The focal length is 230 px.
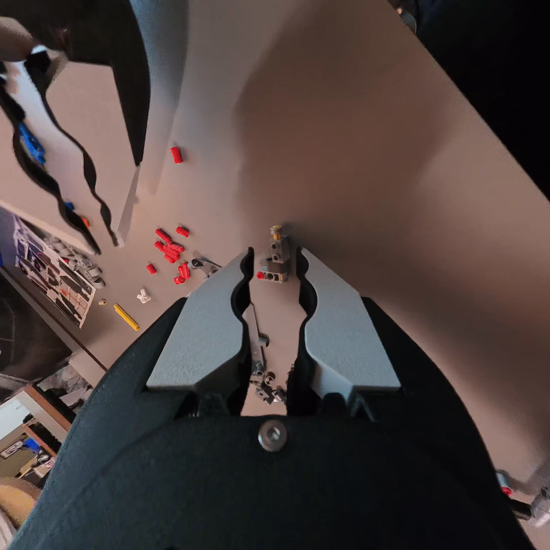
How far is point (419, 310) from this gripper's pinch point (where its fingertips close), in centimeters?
9.5

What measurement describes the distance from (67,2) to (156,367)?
0.395 ft

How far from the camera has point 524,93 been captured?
3.55 inches

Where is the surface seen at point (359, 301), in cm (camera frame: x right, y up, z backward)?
(3.4, -1.0, -9.2)

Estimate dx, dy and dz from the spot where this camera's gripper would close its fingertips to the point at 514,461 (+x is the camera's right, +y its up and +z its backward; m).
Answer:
(0.161, -0.141, -0.004)

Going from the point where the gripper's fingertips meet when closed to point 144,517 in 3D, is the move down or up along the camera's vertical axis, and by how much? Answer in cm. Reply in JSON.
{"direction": "down", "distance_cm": 5.6}

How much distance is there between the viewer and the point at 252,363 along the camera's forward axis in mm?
228

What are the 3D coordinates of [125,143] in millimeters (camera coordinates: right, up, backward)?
(-72, 63, -111)

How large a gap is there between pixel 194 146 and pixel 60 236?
0.095 metres

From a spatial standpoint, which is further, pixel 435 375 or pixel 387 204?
pixel 387 204

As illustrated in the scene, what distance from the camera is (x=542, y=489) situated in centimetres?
14.6

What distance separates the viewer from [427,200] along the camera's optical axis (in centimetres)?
11.2

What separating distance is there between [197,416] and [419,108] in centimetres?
14.1

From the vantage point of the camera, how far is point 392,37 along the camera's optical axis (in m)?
0.093

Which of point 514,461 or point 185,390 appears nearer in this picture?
point 185,390

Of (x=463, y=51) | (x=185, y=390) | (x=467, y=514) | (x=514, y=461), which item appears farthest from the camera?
(x=514, y=461)

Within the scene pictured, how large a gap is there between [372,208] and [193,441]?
4.90 inches

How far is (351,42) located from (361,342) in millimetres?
124

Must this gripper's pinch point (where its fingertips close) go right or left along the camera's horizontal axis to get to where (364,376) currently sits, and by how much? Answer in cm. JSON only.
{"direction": "right", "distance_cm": 2.5}

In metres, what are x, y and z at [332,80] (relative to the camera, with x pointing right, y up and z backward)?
(0.027, 0.090, -0.107)

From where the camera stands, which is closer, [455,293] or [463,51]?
[463,51]

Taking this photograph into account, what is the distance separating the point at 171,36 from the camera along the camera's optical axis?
0.127 m

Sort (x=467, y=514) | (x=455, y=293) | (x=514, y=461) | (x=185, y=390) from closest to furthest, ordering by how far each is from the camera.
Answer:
(x=467, y=514) → (x=185, y=390) → (x=455, y=293) → (x=514, y=461)

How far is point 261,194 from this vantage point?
148 mm

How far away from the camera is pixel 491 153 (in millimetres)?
96

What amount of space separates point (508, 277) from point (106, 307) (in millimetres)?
404

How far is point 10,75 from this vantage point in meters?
0.194
